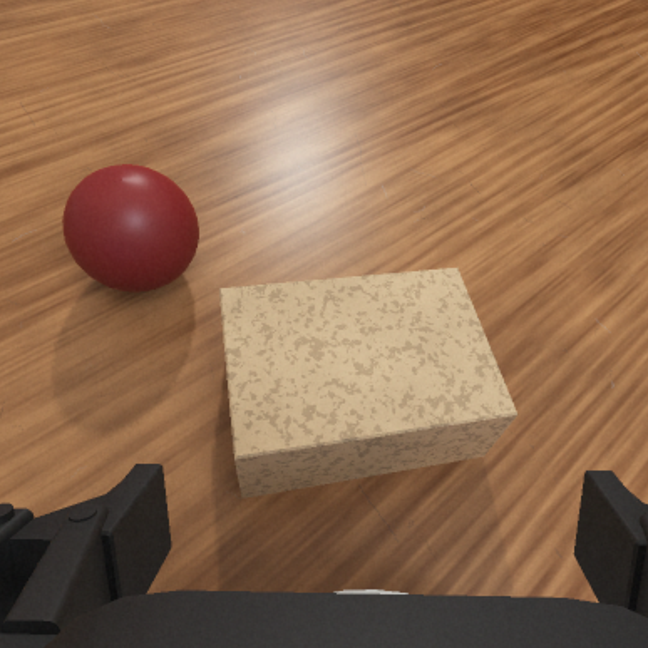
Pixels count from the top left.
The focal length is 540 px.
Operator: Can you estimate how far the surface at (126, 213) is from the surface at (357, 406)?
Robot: approximately 12.2 cm
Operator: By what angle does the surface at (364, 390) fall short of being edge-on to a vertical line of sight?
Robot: approximately 90 degrees
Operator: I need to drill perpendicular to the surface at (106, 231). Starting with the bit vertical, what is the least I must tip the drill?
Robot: approximately 48 degrees
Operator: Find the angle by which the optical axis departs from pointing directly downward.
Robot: approximately 36 degrees
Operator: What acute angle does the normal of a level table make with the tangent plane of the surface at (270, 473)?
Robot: approximately 0 degrees
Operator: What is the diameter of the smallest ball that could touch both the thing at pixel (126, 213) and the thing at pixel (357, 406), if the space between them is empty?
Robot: approximately 3.3 cm
